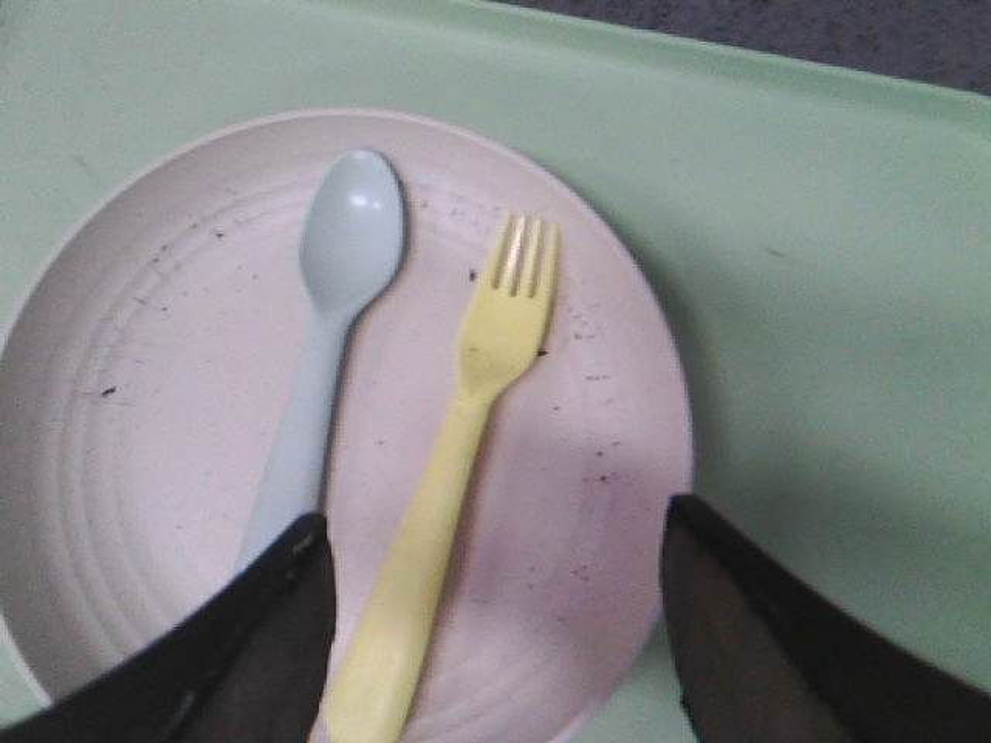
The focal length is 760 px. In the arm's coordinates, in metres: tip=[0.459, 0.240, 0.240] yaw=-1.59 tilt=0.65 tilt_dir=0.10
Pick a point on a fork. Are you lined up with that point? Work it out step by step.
Fork: pixel (369, 697)
Where the gripper would land if it went straight down: (545, 570)
Gap right in the image: about -0.047 m
Gap up in the image: about -0.031 m
Image right, in the arm's axes = (cos(yaw), sin(yaw)) = (cos(-1.59), sin(-1.59)) = (-0.019, -1.000)
Image up, in the arm's axes = (-sin(yaw), cos(yaw)) = (1.000, -0.019)
Move = gap right * image right + gap up * image up = -0.047 * (-0.019, -1.000) + (-0.031) * (1.000, -0.019) = (-0.030, 0.048) m
Target = tip + move = (0.459, 0.240) + (-0.030, 0.048) = (0.429, 0.288) m
Length of the move = sqrt((-0.030)^2 + 0.048^2) = 0.057 m
Lined up (within 0.02 m)? 0.057 >= 0.02, so no
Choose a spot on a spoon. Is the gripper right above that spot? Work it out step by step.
Spoon: pixel (352, 232)
Where the gripper would land if it went straight down: (545, 570)
Gap right in the image: about -0.057 m
Gap up in the image: about 0.105 m
Image right, in the arm's axes = (cos(yaw), sin(yaw)) = (cos(-1.59), sin(-1.59)) = (-0.019, -1.000)
Image up, in the arm's axes = (-sin(yaw), cos(yaw)) = (1.000, -0.019)
Move = gap right * image right + gap up * image up = -0.057 * (-0.019, -1.000) + 0.105 * (1.000, -0.019) = (0.106, 0.055) m
Target = tip + move = (0.459, 0.240) + (0.106, 0.055) = (0.565, 0.295) m
Length of the move = sqrt(0.106^2 + 0.055^2) = 0.119 m
Lined up (within 0.02 m)? 0.119 >= 0.02, so no
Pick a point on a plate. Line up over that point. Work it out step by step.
Plate: pixel (149, 352)
Where the gripper would land if it went straight down: (545, 570)
Gap right in the image: about -0.123 m
Gap up in the image: about 0.070 m
Image right, in the arm's axes = (cos(yaw), sin(yaw)) = (cos(-1.59), sin(-1.59)) = (-0.019, -1.000)
Image up, in the arm's axes = (-sin(yaw), cos(yaw)) = (1.000, -0.019)
Move = gap right * image right + gap up * image up = -0.123 * (-0.019, -1.000) + 0.070 * (1.000, -0.019) = (0.072, 0.122) m
Target = tip + move = (0.459, 0.240) + (0.072, 0.122) = (0.531, 0.362) m
Length of the move = sqrt(0.072^2 + 0.122^2) = 0.142 m
Lined up to begin with (within 0.02 m)? 0.142 >= 0.02, so no
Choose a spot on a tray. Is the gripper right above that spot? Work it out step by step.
Tray: pixel (799, 205)
Where the gripper would land if it went straight down: (545, 570)
Gap right in the image: about 0.086 m
Gap up in the image: about 0.112 m
Image right, in the arm's axes = (cos(yaw), sin(yaw)) = (cos(-1.59), sin(-1.59)) = (-0.019, -1.000)
Image up, in the arm's axes = (-sin(yaw), cos(yaw)) = (1.000, -0.019)
Move = gap right * image right + gap up * image up = 0.086 * (-0.019, -1.000) + 0.112 * (1.000, -0.019) = (0.110, -0.088) m
Target = tip + move = (0.459, 0.240) + (0.110, -0.088) = (0.569, 0.152) m
Length of the move = sqrt(0.110^2 + (-0.088)^2) = 0.141 m
Lined up (within 0.02 m)? 0.141 >= 0.02, so no
